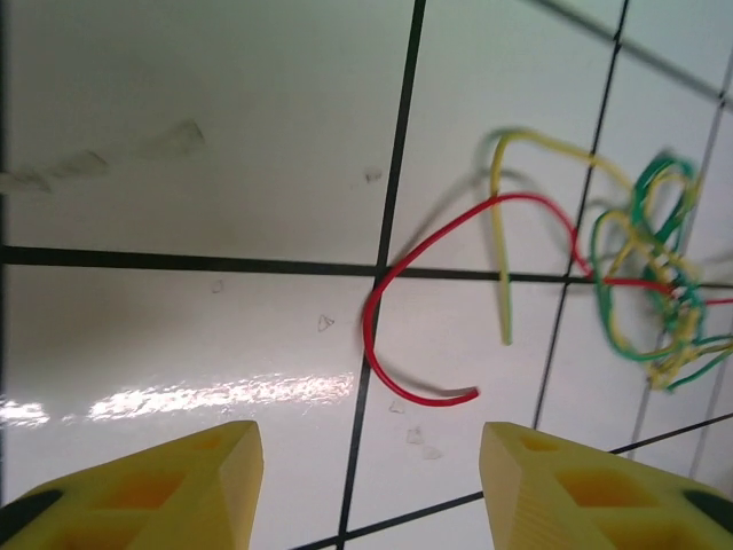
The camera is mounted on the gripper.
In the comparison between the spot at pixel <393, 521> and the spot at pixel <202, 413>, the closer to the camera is the spot at pixel <202, 413>.
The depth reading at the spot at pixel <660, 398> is 28 centimetres.
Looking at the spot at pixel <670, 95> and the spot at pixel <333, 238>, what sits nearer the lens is the spot at pixel <333, 238>.
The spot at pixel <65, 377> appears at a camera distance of 11 centimetres.
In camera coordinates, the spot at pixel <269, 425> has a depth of 14 centimetres.
